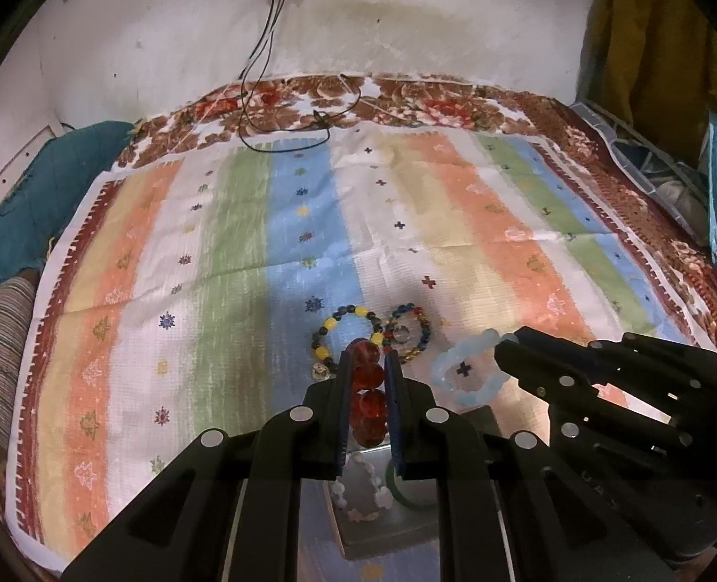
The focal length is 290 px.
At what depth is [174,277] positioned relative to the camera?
0.343 metres

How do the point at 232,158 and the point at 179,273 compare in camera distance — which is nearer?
the point at 179,273

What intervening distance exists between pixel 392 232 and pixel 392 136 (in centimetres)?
33.7

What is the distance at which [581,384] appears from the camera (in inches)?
3.50

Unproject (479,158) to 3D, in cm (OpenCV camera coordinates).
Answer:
(27.4, -30.3, 56.9)

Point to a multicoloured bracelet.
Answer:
(407, 330)

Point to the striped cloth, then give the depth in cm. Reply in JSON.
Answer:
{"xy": [221, 261], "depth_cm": 36.3}

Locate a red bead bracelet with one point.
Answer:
[367, 389]

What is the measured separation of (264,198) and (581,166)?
924mm

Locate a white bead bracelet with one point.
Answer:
[363,497]

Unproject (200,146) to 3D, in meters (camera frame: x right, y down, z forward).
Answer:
(-0.386, -0.348, 0.563)

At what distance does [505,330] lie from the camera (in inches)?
12.34

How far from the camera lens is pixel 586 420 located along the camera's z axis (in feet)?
0.238

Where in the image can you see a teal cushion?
(34, 205)

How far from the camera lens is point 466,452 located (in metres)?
0.060

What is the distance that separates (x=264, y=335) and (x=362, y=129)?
53.4 cm

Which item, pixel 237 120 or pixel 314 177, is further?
pixel 237 120

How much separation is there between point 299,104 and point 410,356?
73.3cm

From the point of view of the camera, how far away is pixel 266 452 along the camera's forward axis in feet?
0.201

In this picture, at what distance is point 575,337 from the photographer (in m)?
0.307

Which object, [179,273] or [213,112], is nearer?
[179,273]

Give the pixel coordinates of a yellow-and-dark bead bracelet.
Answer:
(346, 333)

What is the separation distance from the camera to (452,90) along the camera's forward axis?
735 millimetres
